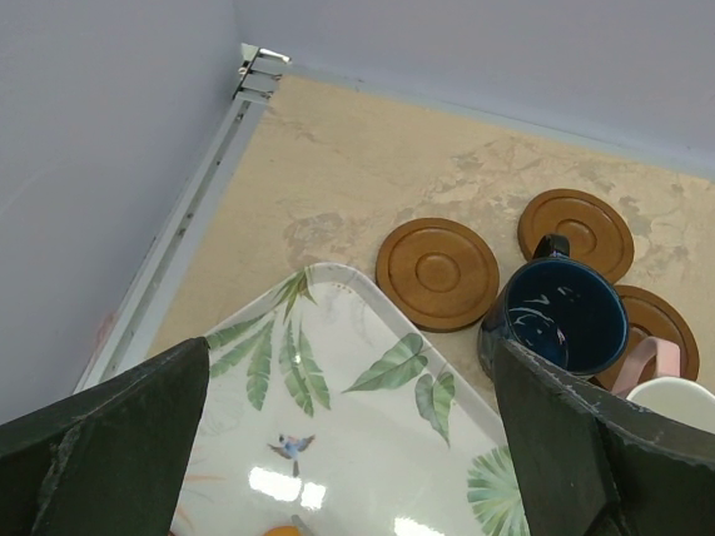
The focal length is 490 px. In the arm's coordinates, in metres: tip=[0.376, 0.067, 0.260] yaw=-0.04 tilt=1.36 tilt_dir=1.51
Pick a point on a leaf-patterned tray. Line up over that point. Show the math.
Leaf-patterned tray: at (338, 422)
Where the gripper would land: (336, 463)
Error right in the image ≈ 0.001 m
Error up in the image ≈ 0.029 m
Image right, in the arm's axes = (cos(yaw), sin(yaw)) = (cos(-0.04), sin(-0.04)) = (0.999, -0.040)
Image up, in the arm's axes = (-sin(yaw), cos(yaw)) = (0.040, 0.999)
Move = error right × image right + error up × image up = 0.001 × (0.999, -0.040) + 0.029 × (0.040, 0.999) = (0.002, 0.029) m
Target = tip + move = (0.376, 0.067) + (0.002, 0.029) = (0.378, 0.096) m
Length of the move = √(0.002² + 0.029²) = 0.029 m
Lined up before moving (within 0.02 m)? 0.029 ≥ 0.02, so no
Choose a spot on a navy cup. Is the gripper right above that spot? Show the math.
Navy cup: at (556, 308)
Where the gripper would land: (336, 463)
Error right in the image ≈ 0.171 m
Error up in the image ≈ 0.111 m
Image right, in the arm's axes = (cos(yaw), sin(yaw)) = (cos(-0.04), sin(-0.04)) = (0.999, -0.040)
Image up, in the arm's axes = (-sin(yaw), cos(yaw)) = (0.040, 0.999)
Move = error right × image right + error up × image up = 0.171 × (0.999, -0.040) + 0.111 × (0.040, 0.999) = (0.175, 0.104) m
Target = tip + move = (0.376, 0.067) + (0.175, 0.104) = (0.551, 0.171) m
Length of the move = √(0.175² + 0.104²) = 0.204 m
Lined up (within 0.02 m)? 0.204 ≥ 0.02, so no
